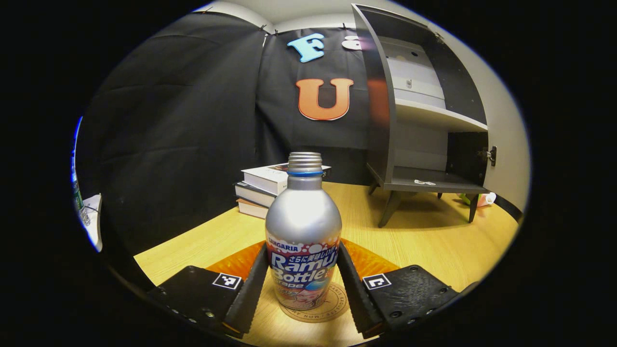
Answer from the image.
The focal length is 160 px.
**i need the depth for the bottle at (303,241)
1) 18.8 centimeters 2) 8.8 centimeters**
2)

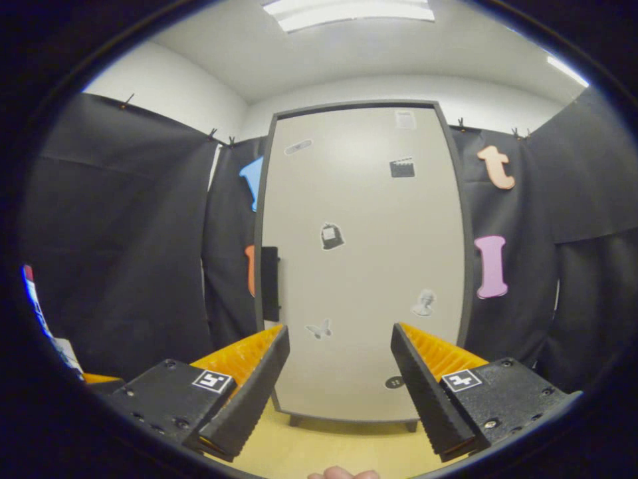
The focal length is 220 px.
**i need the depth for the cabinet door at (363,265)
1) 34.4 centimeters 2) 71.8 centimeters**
1)

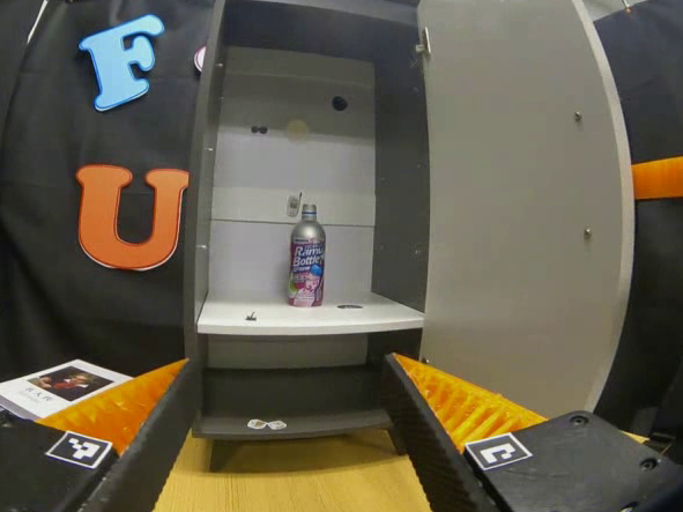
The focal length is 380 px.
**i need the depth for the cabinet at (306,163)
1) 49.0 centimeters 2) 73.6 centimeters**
2)

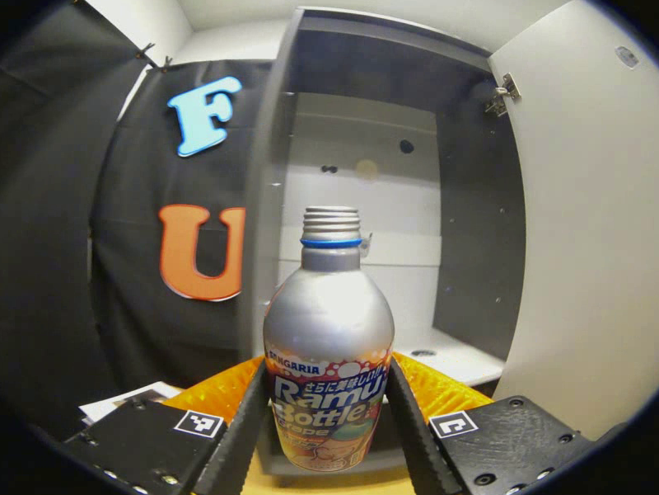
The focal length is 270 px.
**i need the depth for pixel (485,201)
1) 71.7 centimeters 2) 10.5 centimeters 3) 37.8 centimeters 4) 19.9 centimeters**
3)

